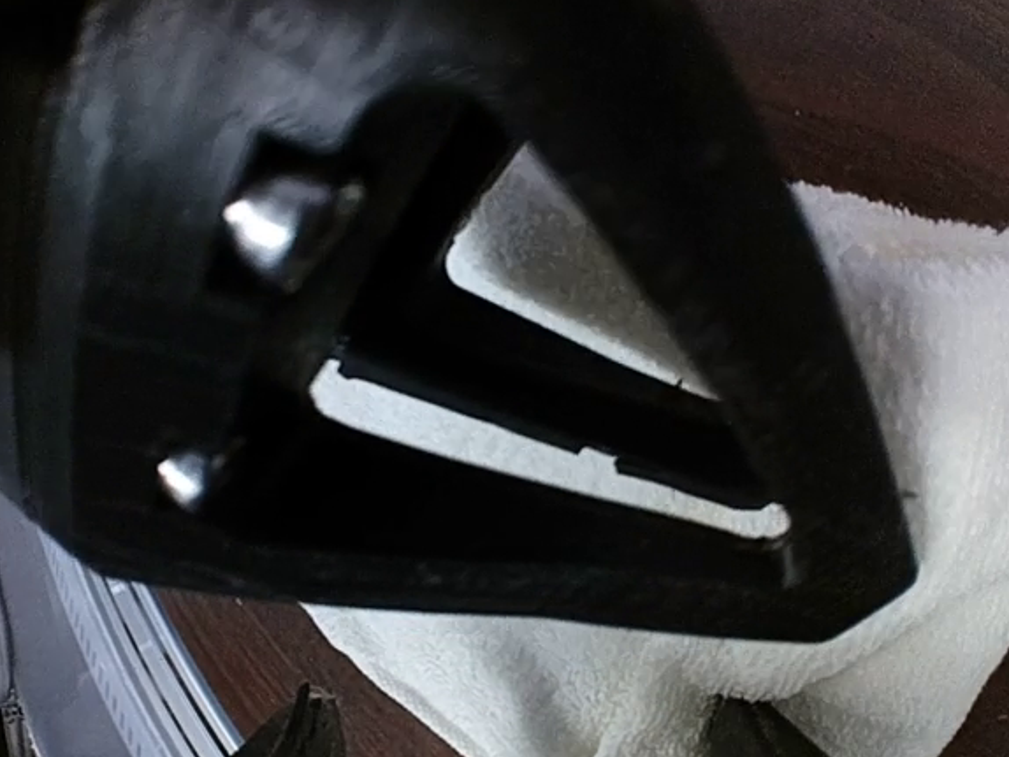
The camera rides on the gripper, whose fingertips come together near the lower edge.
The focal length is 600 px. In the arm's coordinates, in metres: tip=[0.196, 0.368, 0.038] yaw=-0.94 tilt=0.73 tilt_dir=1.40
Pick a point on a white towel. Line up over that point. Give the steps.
White towel: pixel (582, 717)
Where the gripper would land: (573, 686)
Error right in the picture ~ 0.002 m
Error up in the picture ~ -0.007 m
Picture right, in the arm's axes = (cos(yaw), sin(yaw)) = (cos(-0.94), sin(-0.94)) = (0.590, -0.808)
Picture up, in the arm's axes = (-sin(yaw), cos(yaw)) = (0.808, 0.590)
Move = error right * picture right + error up * picture up = 0.002 * (0.590, -0.808) + (-0.007) * (0.808, 0.590) = (-0.004, -0.006) m
Target = tip + move = (0.196, 0.368) + (-0.004, -0.006) = (0.192, 0.362) m
Length of the move = sqrt((-0.004)**2 + (-0.006)**2) = 0.007 m
Lined up before the move (within 0.02 m)? 0.007 < 0.02, so yes
